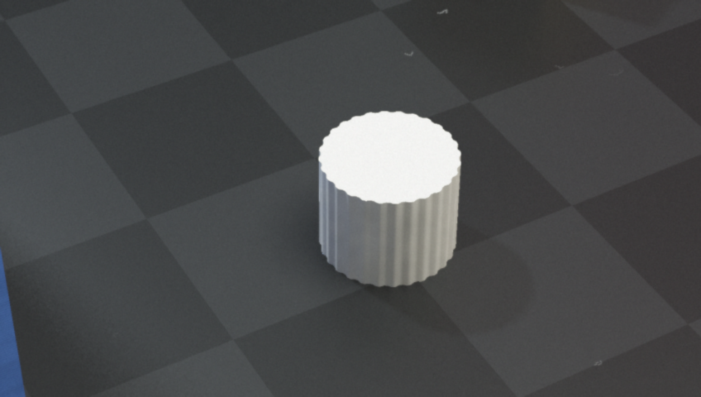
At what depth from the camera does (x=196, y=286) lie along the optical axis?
1.442 feet

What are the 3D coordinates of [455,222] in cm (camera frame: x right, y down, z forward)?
(2.6, 0.6, 44.4)

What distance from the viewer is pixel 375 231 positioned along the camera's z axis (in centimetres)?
42.8

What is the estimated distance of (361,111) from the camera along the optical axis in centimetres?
49.0

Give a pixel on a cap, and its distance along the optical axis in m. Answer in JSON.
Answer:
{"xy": [388, 198], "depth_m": 0.423}

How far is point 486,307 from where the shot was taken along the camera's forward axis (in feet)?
1.426

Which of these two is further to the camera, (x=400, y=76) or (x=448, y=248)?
(x=400, y=76)

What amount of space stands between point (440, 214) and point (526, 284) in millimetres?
29

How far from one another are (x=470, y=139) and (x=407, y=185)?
59mm

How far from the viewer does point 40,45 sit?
0.511 metres

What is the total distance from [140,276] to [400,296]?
0.063 m

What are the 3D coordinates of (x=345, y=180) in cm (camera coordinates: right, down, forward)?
(-0.1, -0.4, 42.7)

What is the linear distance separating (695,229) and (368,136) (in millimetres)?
87

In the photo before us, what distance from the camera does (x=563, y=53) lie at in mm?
509

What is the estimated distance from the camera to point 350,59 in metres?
0.507

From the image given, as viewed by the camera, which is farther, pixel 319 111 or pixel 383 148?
pixel 319 111

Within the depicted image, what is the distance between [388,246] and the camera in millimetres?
431

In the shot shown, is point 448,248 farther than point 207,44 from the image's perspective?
No
